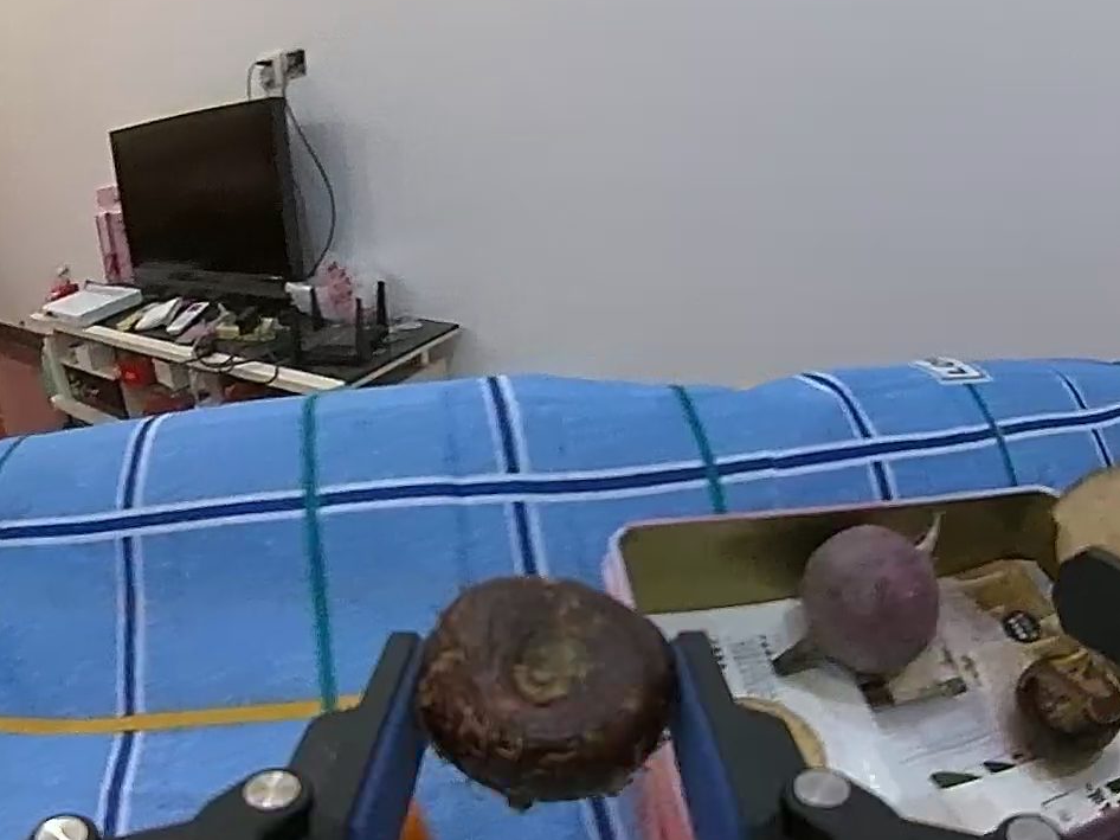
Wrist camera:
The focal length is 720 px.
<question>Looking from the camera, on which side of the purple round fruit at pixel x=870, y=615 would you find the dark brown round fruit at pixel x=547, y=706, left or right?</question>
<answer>left</answer>
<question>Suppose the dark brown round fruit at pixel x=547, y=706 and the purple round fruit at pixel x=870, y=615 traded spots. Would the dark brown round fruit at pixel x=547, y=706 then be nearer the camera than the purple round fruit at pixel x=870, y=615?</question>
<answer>no</answer>
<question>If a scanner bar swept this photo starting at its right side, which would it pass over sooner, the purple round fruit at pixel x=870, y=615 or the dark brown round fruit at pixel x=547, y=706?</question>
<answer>the purple round fruit</answer>
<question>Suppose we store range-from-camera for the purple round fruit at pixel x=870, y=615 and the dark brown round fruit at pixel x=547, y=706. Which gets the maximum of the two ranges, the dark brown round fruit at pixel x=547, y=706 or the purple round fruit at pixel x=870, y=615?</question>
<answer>the purple round fruit</answer>
